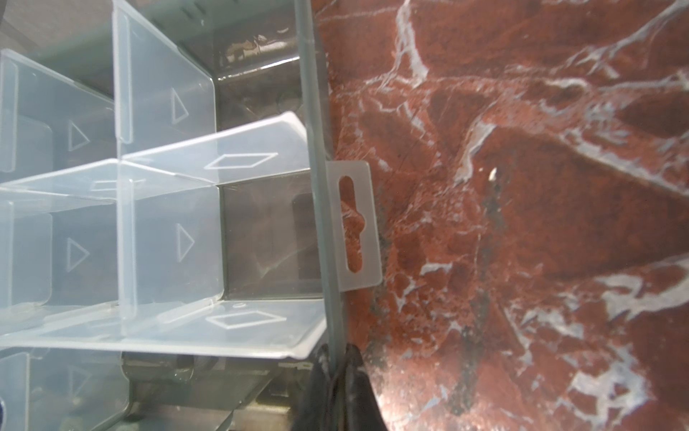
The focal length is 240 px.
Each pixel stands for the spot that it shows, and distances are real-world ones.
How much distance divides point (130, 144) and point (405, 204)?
0.128 m

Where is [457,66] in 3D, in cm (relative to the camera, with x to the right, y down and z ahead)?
(6.1, -7.0, 12.1)

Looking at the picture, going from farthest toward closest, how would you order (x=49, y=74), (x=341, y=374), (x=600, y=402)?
(x=49, y=74) → (x=600, y=402) → (x=341, y=374)

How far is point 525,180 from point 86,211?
0.255 metres

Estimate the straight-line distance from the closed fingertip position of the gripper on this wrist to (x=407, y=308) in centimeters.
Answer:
4.6

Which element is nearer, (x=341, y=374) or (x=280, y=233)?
(x=341, y=374)

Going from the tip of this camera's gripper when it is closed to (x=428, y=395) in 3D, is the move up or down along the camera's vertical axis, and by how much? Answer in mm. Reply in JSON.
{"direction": "down", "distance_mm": 29}

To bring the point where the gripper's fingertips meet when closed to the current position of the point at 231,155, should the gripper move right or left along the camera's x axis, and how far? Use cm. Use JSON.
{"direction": "left", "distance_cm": 4.8}

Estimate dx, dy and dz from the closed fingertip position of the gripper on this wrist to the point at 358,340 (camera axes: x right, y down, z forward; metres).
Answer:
(0.013, 0.009, 0.030)

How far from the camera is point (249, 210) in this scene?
0.146 m

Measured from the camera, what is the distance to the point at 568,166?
107 mm

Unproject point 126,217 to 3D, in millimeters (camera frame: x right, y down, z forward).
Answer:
(-90, 0, 104)

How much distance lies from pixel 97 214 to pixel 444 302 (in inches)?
8.52

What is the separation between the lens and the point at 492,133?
0.378 feet

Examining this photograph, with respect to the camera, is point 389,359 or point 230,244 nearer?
point 389,359

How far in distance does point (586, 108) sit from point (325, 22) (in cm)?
13.5

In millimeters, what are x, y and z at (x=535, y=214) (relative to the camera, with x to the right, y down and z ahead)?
(90, -1, 109)

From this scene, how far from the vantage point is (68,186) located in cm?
12.8

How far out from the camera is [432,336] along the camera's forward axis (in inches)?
4.59

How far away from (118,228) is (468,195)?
15.6 cm

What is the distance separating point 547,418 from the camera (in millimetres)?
104

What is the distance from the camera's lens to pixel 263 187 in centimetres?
14.5

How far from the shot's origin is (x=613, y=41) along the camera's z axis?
106mm

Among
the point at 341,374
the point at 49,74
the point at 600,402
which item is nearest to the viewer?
the point at 341,374

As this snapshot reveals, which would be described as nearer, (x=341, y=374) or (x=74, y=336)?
(x=341, y=374)

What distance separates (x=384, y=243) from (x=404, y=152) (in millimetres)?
45

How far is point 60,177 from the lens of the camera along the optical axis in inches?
4.55
